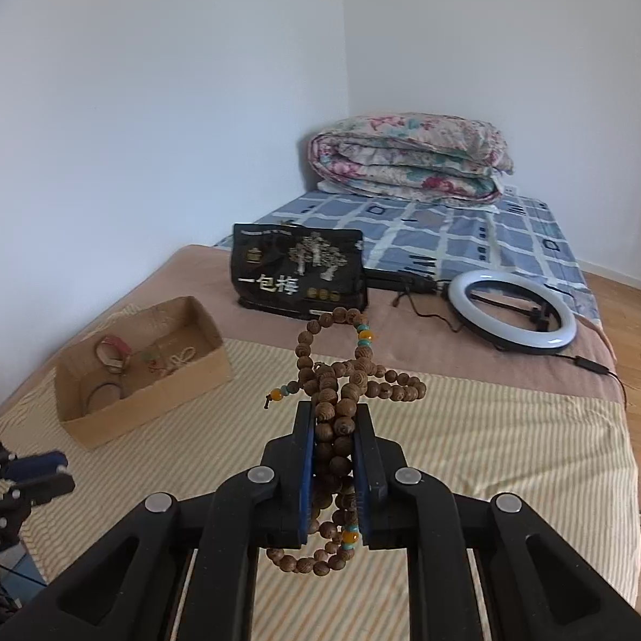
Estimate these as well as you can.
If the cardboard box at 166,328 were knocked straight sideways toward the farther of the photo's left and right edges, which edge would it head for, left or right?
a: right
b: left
a
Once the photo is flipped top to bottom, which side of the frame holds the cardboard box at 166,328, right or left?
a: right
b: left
b
